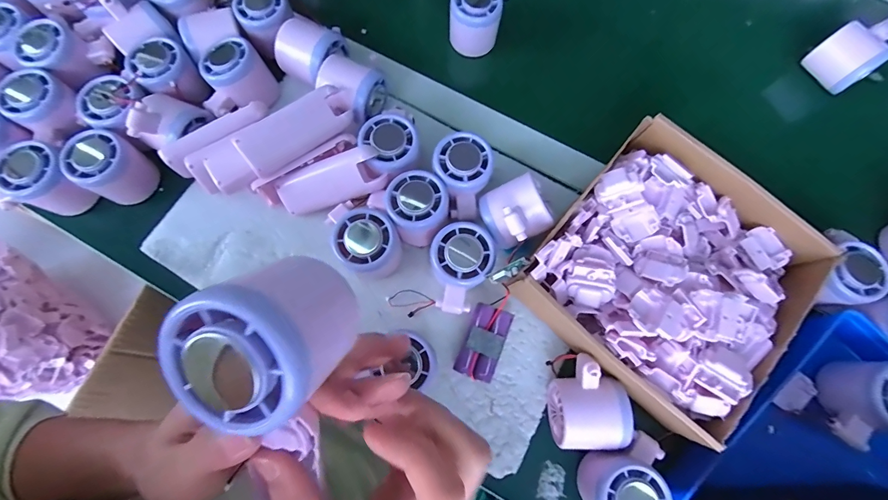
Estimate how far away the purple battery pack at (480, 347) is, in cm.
35.5
